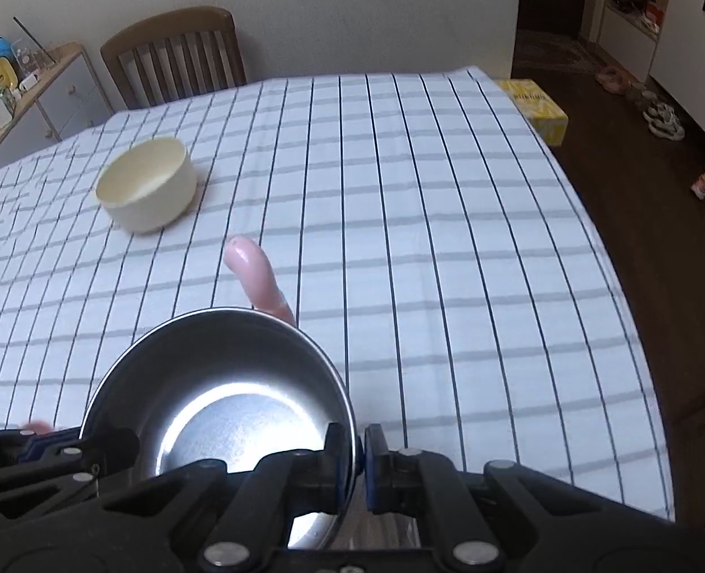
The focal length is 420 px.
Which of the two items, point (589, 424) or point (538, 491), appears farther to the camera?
point (589, 424)

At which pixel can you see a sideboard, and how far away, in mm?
(27, 112), 748 mm

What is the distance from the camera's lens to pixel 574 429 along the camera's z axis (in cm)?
25.7

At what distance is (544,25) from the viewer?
228.4 cm

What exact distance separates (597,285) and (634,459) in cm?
15.2

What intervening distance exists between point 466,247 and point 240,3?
40.88 inches

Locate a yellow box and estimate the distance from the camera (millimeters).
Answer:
(535, 109), 1073 millimeters

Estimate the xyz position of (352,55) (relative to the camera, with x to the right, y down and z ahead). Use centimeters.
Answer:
(-0.1, -68.4, 111.9)

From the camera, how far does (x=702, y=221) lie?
1312mm

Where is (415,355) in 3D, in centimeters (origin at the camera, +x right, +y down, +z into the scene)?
(4.6, 5.0, 30.4)

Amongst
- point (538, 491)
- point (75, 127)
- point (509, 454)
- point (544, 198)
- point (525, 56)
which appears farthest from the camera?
point (525, 56)

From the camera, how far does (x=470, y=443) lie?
10.30 inches

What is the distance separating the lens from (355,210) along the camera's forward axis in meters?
0.396

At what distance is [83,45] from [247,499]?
4.664 ft

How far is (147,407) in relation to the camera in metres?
0.164

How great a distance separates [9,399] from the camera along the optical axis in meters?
0.313

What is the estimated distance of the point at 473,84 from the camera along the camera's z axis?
0.529 metres

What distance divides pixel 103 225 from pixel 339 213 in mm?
281

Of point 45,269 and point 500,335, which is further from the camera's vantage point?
point 45,269
